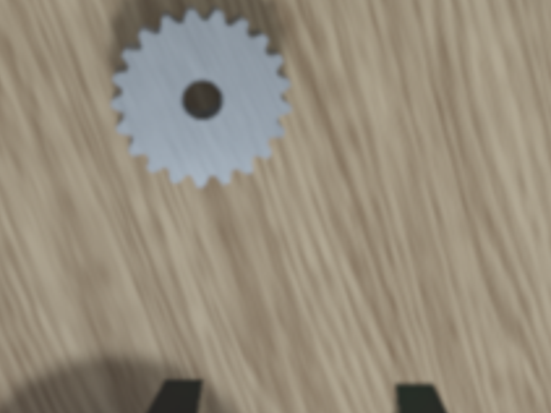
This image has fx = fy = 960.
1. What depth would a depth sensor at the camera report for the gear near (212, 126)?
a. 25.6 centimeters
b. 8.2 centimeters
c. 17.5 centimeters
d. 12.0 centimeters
a. 25.6 centimeters
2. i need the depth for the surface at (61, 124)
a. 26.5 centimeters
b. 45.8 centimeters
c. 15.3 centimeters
a. 26.5 centimeters
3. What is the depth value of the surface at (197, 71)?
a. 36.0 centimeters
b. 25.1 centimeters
b. 25.1 centimeters
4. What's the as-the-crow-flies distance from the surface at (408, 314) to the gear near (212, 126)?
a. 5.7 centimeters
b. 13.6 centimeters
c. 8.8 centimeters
c. 8.8 centimeters
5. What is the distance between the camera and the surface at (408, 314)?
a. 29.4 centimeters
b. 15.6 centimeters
a. 29.4 centimeters
